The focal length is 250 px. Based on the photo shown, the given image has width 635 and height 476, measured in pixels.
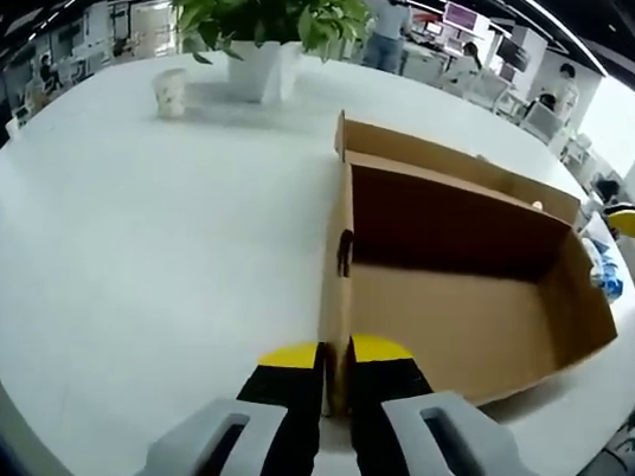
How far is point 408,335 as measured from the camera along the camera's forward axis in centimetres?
17.5

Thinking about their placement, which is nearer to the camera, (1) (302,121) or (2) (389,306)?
(2) (389,306)

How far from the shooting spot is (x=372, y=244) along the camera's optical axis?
216 mm

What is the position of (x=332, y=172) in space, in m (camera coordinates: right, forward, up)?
(0.018, 0.309, 0.083)

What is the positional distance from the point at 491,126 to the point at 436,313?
0.794 meters

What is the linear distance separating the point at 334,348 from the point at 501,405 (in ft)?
0.634

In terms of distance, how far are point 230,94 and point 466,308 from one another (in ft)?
1.818

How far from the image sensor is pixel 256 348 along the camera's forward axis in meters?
0.167

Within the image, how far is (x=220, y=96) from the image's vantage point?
0.440 meters

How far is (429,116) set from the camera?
1.724ft

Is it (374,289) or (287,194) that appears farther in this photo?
(287,194)

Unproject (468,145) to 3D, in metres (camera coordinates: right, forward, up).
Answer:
(0.336, 0.460, 0.206)

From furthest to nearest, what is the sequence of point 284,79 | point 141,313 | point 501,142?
point 501,142
point 284,79
point 141,313

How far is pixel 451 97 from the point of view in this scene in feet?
2.488

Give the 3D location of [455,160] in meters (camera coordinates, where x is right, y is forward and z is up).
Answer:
(0.188, 0.294, 0.105)

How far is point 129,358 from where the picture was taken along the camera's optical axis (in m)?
0.139

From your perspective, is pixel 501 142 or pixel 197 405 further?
pixel 501 142

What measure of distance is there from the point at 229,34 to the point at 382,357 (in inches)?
17.90

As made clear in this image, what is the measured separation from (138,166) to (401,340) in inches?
14.74

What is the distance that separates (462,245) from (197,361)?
24.5 cm

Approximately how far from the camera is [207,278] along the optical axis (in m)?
0.196

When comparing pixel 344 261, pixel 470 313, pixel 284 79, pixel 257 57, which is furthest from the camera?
pixel 284 79

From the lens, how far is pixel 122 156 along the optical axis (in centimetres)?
28.5
